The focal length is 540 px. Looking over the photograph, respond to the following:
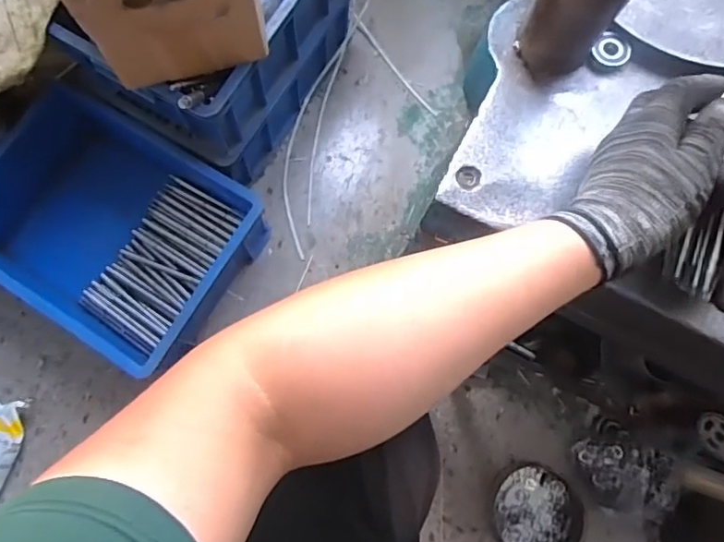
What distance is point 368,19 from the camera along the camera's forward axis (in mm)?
1006

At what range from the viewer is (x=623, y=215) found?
363 mm

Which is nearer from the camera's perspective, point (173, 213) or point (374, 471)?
point (374, 471)

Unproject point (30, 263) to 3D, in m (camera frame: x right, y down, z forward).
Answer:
(-0.515, -0.012, 0.805)

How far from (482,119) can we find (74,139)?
687mm

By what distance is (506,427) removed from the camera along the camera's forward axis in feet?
2.813

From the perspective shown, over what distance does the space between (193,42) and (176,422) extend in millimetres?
484

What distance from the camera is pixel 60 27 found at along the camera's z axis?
2.131 ft

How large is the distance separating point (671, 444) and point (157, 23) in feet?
2.746

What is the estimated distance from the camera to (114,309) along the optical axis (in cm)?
79.8

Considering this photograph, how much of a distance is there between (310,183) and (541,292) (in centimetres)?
61.9

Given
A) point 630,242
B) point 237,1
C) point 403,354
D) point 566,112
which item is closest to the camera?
point 403,354

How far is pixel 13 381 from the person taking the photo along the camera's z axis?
0.825 meters

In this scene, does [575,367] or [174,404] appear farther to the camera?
[575,367]

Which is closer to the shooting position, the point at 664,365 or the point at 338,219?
the point at 664,365

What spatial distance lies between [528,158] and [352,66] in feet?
1.921

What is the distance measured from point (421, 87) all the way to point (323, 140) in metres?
0.207

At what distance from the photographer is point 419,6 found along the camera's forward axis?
1003mm

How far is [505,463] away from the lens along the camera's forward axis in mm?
846

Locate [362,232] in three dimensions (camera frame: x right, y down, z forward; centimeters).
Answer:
(-0.1, -6.6, 89.1)

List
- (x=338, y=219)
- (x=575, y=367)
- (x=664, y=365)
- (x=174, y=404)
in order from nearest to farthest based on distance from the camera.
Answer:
(x=174, y=404) < (x=664, y=365) < (x=575, y=367) < (x=338, y=219)

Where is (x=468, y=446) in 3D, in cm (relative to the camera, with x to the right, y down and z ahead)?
(15.7, 25.9, 84.8)

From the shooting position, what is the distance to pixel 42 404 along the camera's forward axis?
82.0 centimetres
